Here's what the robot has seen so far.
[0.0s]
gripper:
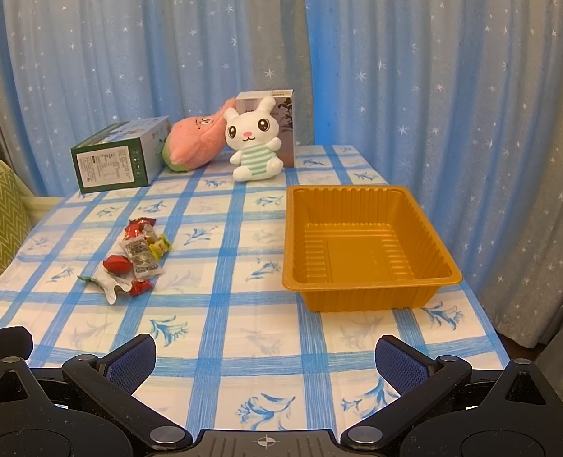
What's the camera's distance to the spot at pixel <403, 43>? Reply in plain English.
Looking through the camera, the spot at pixel <403, 43> is about 820 mm away.
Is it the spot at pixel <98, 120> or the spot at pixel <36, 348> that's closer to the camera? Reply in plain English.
Of the spot at pixel <98, 120> and the spot at pixel <36, 348>, nearest the camera position is the spot at pixel <36, 348>.
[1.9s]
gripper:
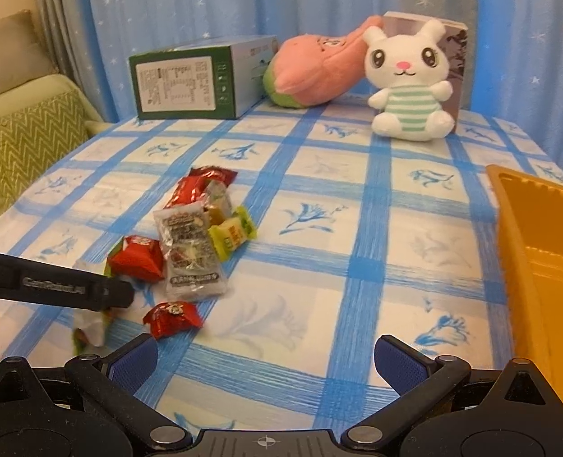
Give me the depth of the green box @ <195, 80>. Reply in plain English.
The photo places the green box @ <195, 80> at a depth of 515 mm.
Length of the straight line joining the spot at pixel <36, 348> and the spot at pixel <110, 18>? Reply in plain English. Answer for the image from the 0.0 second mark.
A string stretched from the spot at pixel <36, 348> to the spot at pixel <110, 18> would measure 1068 mm.
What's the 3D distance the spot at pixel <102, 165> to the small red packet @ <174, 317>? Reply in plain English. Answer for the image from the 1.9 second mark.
From the spot at pixel <102, 165> to the small red packet @ <174, 317> it is 331 mm.
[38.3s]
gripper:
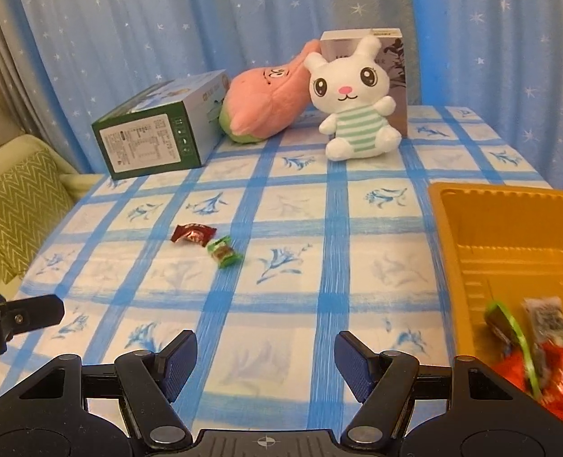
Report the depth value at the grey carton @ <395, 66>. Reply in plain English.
Seen from the camera, the grey carton @ <395, 66> lies at a depth of 488 mm.
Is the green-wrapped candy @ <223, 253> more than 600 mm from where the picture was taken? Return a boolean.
False
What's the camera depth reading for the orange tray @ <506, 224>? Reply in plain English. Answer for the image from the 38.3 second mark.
The camera is separated from the orange tray @ <506, 224> by 314 mm.
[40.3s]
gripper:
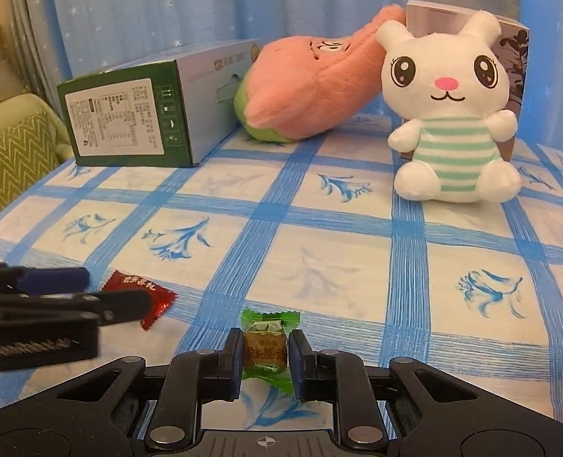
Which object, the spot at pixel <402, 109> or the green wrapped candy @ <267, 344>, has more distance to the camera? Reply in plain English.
Of the spot at pixel <402, 109> and the green wrapped candy @ <267, 344>, the more remote from the camera is the spot at pixel <402, 109>.
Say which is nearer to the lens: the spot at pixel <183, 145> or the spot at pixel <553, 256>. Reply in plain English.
Depth-wise, of the spot at pixel <183, 145> and the spot at pixel <553, 256>, the nearer is the spot at pixel <553, 256>.
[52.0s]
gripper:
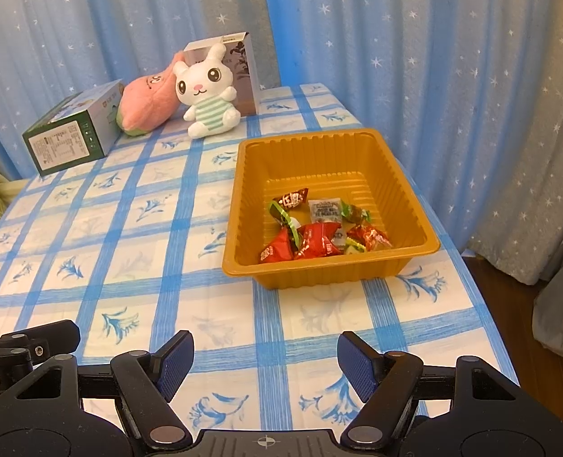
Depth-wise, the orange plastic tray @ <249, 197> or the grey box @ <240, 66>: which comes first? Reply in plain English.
In this photo, of the orange plastic tray @ <249, 197> and the grey box @ <240, 66>, the one closer to the camera is the orange plastic tray.
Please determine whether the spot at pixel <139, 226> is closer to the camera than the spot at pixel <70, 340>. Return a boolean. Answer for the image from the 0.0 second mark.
False
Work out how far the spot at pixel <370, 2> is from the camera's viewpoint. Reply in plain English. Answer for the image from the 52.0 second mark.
The distance from the camera to the spot at pixel <370, 2> is 715 mm.
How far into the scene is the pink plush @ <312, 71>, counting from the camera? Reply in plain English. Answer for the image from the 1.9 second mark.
Along the camera's viewing axis, the pink plush @ <312, 71> is 510 mm out.
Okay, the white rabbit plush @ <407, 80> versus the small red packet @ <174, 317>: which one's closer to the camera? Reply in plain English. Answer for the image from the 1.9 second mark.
Of the white rabbit plush @ <407, 80> and the small red packet @ <174, 317>, nearest the camera position is the small red packet.
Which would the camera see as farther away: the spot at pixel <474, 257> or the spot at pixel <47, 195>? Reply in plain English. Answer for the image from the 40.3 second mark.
Between the spot at pixel <474, 257> and the spot at pixel <47, 195>, the one lying at greater depth is the spot at pixel <47, 195>.
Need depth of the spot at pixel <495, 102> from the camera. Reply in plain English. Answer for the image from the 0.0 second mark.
The distance between the lens and the spot at pixel <495, 102> is 842 mm.
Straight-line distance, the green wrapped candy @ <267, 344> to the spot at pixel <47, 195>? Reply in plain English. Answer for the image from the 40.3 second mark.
The segment joining the green wrapped candy @ <267, 344> and the spot at pixel <47, 195> has a length of 394 mm.
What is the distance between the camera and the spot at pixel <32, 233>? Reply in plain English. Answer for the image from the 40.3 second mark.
The distance from the camera to the spot at pixel <32, 233> is 297 mm.
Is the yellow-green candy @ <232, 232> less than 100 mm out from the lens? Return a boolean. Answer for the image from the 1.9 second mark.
False
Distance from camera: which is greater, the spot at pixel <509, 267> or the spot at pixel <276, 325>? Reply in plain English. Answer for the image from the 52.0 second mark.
As for the spot at pixel <509, 267> and the spot at pixel <276, 325>, the farther away is the spot at pixel <509, 267>.
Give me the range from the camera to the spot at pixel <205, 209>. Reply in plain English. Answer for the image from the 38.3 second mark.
The distance between the lens and the spot at pixel <205, 209> is 471 mm.
